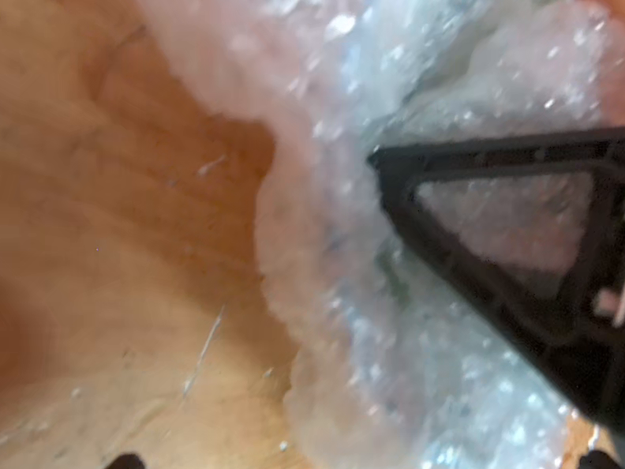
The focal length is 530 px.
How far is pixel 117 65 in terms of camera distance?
12.2cm

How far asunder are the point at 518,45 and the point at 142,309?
112 mm

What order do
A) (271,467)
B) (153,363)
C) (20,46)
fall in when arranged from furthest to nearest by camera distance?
1. (271,467)
2. (153,363)
3. (20,46)

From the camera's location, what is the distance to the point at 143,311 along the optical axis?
131 mm

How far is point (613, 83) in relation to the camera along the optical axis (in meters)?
0.131

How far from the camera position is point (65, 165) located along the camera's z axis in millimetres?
118

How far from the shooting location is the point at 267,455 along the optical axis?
0.155 meters

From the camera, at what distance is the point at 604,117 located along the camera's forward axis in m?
0.131

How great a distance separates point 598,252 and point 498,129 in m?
0.037

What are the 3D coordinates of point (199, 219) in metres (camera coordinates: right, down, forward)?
(-0.028, -0.004, 0.138)

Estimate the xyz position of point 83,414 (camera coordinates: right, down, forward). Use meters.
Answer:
(-0.049, 0.036, 0.124)

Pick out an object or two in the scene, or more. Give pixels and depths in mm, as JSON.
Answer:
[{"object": "bowl", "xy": [476, 31], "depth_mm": 133}]

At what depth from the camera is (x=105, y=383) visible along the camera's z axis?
0.415 feet

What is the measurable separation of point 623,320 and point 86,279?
12.0 centimetres

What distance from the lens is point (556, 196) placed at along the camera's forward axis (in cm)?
13.6

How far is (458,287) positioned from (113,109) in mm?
94

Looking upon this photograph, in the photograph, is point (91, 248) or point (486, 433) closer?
point (91, 248)
